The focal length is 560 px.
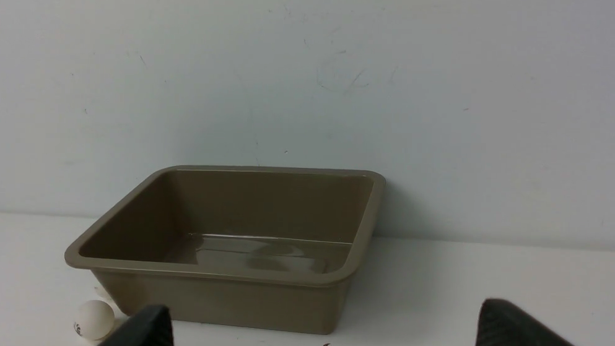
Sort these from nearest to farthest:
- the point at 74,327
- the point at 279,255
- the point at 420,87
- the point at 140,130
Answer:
the point at 74,327, the point at 420,87, the point at 279,255, the point at 140,130

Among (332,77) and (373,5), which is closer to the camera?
(373,5)

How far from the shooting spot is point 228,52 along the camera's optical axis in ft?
2.180

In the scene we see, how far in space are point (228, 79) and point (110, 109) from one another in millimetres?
178

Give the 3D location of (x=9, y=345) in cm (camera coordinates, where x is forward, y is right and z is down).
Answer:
(58.9, -31.5, 18.2)

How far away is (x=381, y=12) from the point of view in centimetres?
60.0

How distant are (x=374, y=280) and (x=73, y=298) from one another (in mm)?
351

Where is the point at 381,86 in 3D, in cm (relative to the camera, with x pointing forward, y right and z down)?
(63.6, 8.3, -9.7)

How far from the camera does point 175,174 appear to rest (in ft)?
2.405

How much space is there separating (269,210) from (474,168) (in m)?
0.256

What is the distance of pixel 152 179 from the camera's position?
72.4 cm

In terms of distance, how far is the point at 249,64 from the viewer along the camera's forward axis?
665 mm

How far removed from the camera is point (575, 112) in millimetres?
594

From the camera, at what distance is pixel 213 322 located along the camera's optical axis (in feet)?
1.904

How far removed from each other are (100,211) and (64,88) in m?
0.189

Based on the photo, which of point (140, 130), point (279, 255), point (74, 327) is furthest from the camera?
point (140, 130)

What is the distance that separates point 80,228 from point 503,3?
0.627 metres

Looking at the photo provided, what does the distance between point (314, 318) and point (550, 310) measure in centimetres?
23.7

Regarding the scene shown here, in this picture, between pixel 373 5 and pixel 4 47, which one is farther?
pixel 4 47

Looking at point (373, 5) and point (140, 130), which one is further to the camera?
point (140, 130)

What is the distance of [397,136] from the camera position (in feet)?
2.158

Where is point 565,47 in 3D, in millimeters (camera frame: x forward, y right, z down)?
(568, 256, -125)

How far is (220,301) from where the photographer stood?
549 mm
